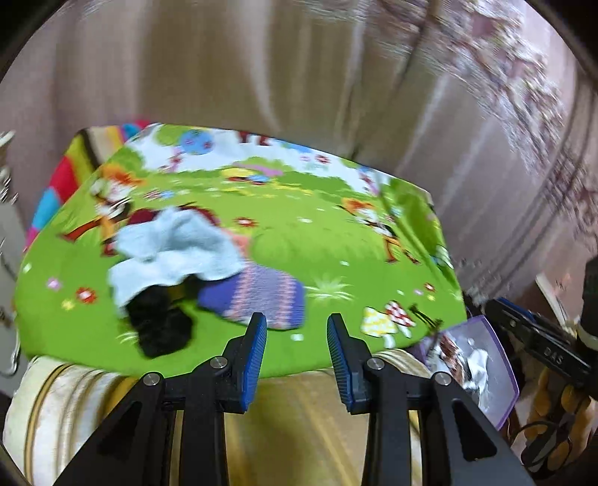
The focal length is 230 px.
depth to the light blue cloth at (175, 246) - 234 mm
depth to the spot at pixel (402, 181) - 625 mm
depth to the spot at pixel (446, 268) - 485 mm
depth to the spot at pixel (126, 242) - 206 mm
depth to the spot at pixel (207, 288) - 241 mm
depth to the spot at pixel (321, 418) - 150 mm
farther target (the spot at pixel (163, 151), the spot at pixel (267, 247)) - the spot at pixel (163, 151)
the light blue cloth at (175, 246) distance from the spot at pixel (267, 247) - 162 mm
